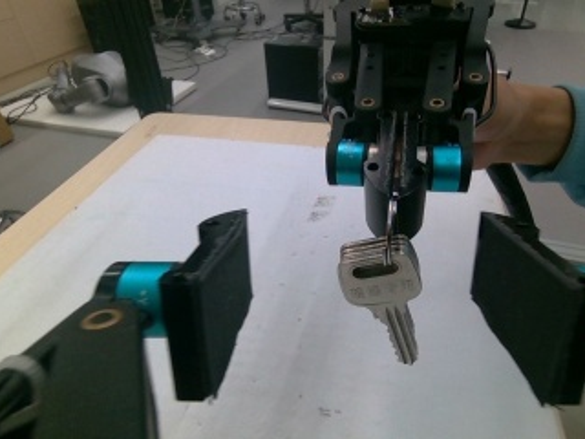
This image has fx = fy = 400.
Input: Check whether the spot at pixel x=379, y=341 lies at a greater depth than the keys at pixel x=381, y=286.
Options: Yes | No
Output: Yes
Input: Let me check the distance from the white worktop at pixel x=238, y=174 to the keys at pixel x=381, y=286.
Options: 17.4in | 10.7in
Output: 17.4in
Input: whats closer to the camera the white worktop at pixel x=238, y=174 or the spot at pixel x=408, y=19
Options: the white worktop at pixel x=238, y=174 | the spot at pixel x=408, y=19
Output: the spot at pixel x=408, y=19
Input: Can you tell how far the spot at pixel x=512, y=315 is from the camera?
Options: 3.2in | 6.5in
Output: 3.2in
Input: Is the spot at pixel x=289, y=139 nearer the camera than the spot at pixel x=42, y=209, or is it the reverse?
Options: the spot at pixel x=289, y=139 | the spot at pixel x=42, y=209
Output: the spot at pixel x=42, y=209
